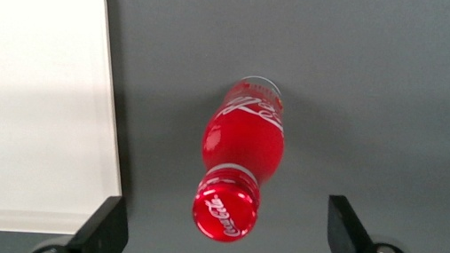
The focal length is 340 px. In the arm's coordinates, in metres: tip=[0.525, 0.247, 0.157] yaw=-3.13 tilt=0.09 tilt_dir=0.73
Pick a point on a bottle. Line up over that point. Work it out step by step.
Bottle: pixel (242, 141)
Where the gripper would land: (223, 202)
Gap right in the image ≈ 0.006 m
Gap up in the image ≈ 0.017 m
Image right, in the arm's axes = (cos(yaw), sin(yaw)) = (cos(-3.13), sin(-3.13)) = (-1.000, -0.012)
Image up, in the arm's axes = (-sin(yaw), cos(yaw)) = (0.012, -1.000)
Move = gap right × image right + gap up × image up = 0.006 × (-1.000, -0.012) + 0.017 × (0.012, -1.000) = (-0.006, -0.017) m
Target = tip + move = (0.525, 0.247) + (-0.006, -0.017) = (0.519, 0.230) m
Length of the move = √((-0.006)² + (-0.017)²) = 0.018 m
Lined up to begin with (within 0.02 m)? 0.018 < 0.02, so yes
